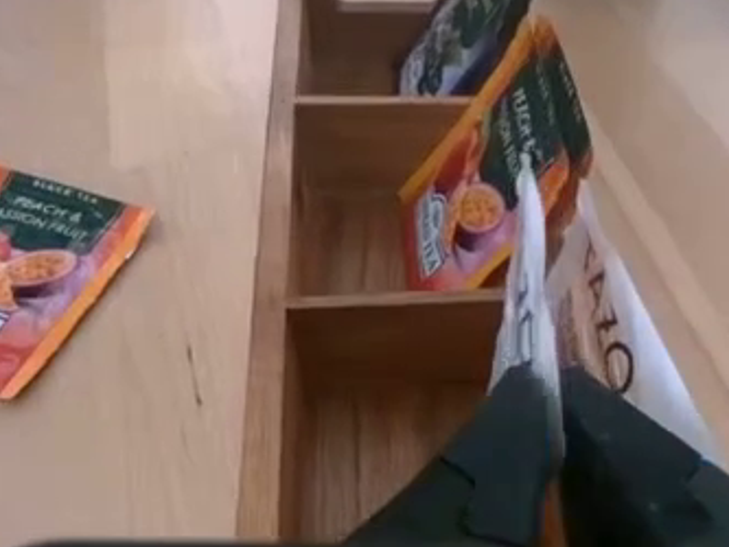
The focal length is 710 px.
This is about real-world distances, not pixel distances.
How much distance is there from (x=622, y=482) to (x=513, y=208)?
0.121 meters

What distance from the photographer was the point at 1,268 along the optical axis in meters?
0.241

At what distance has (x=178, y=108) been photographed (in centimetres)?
29.9

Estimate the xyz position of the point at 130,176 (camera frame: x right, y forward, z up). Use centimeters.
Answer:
(-8.3, 27.4, 3.5)

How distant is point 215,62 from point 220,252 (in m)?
0.109

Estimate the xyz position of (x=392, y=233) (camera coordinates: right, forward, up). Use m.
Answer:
(0.010, 0.239, 0.013)

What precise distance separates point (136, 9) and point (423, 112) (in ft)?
0.604

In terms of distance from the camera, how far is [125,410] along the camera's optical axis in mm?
211

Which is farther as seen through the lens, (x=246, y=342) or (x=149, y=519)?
(x=246, y=342)

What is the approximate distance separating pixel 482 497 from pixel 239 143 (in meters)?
0.236

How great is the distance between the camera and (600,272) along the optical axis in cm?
13.3

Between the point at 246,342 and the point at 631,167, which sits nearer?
the point at 246,342

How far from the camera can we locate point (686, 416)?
112mm

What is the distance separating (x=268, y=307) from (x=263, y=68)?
172 mm

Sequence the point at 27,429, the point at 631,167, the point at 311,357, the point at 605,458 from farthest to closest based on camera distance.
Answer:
the point at 631,167 > the point at 27,429 > the point at 311,357 > the point at 605,458

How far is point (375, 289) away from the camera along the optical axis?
227mm

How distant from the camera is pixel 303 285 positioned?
21.8 cm

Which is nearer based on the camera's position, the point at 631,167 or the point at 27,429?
the point at 27,429

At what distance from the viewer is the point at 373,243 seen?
0.784ft

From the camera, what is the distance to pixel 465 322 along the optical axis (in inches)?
7.05

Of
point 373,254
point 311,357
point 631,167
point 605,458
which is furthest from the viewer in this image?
point 631,167

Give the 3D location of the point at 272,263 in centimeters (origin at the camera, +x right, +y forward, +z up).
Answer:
(-2.2, 18.0, 0.2)

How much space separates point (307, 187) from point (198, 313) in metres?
0.053
